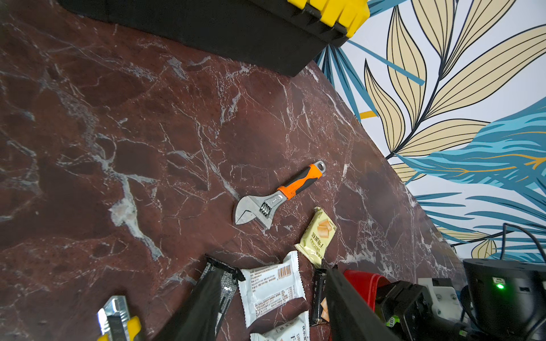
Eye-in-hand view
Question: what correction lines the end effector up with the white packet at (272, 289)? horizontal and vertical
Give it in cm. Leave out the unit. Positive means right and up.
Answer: (+0.0, -14.4)

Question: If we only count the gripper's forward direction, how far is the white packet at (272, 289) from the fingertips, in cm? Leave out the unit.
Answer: 8.7

